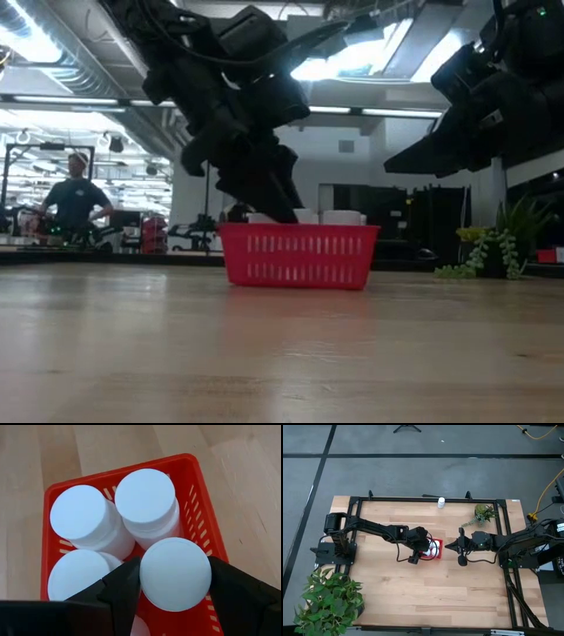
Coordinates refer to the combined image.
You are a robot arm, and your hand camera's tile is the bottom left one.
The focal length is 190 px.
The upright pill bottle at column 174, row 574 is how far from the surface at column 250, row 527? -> 4.6 in
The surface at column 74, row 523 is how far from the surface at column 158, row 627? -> 4.3 in
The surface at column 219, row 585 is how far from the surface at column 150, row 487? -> 2.6 in
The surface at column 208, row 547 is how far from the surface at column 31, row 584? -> 6.6 in
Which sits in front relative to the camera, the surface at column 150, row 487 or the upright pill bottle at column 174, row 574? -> the upright pill bottle at column 174, row 574
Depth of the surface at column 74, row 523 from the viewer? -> 4.4 in
